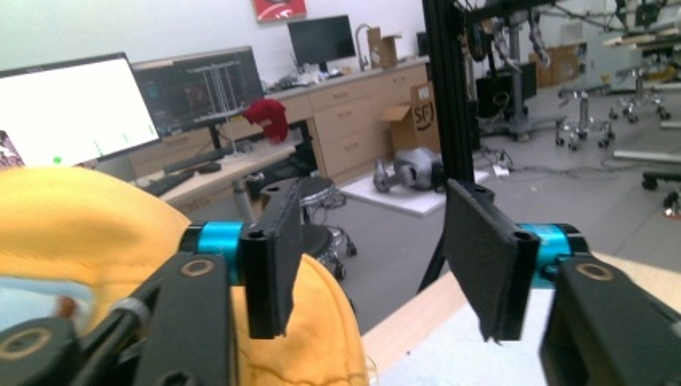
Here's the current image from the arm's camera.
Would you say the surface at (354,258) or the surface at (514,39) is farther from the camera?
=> the surface at (514,39)
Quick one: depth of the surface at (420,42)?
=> 375 cm
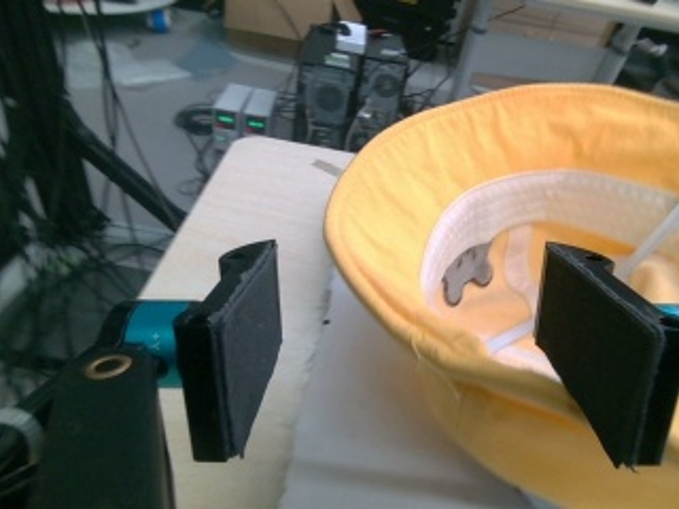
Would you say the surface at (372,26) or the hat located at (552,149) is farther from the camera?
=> the surface at (372,26)
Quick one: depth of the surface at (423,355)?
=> 10 cm
